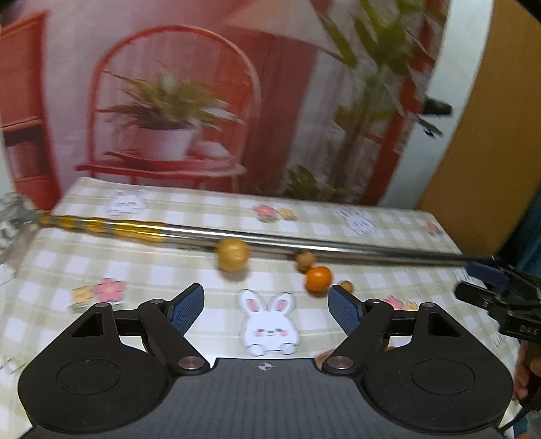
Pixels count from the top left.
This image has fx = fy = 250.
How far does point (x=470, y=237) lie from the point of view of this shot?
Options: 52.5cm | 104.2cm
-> 52.5cm
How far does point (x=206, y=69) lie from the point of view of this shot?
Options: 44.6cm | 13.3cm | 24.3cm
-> 44.6cm
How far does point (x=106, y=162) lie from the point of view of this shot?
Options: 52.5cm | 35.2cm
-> 52.5cm
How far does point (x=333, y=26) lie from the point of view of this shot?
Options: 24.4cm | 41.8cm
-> 41.8cm
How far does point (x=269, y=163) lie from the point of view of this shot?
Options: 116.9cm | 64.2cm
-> 64.2cm
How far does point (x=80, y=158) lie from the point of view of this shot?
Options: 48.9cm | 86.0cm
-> 48.9cm
